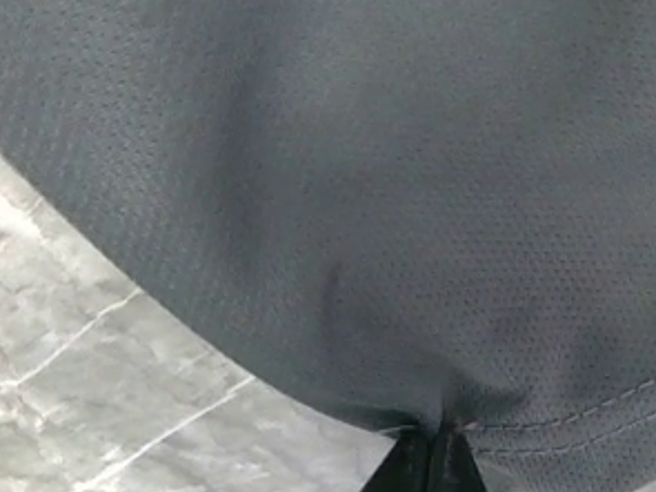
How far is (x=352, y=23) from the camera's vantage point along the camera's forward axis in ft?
0.356

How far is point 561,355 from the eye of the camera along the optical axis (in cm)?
13.3

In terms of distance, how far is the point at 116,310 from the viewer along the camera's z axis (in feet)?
0.426

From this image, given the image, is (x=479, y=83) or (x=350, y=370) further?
(x=350, y=370)

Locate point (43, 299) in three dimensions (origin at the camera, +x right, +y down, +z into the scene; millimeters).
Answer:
(-39, 8, 128)

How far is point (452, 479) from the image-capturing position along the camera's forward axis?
116 millimetres

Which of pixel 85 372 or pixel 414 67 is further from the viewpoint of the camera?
pixel 85 372

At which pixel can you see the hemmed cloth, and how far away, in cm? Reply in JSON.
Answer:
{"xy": [490, 105], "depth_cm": 11.4}

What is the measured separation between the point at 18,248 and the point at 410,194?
0.172 ft

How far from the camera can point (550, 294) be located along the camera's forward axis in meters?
0.128

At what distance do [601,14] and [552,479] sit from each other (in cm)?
8.0

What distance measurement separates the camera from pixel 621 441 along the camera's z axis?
0.142 m

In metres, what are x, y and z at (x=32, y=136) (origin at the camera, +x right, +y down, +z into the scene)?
(-0.035, -0.013, 0.113)

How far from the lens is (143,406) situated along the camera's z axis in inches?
5.55

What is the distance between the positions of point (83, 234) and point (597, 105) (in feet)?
0.229

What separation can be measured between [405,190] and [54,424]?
0.068 metres

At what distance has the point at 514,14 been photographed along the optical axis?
107 mm

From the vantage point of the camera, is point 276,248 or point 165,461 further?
point 165,461
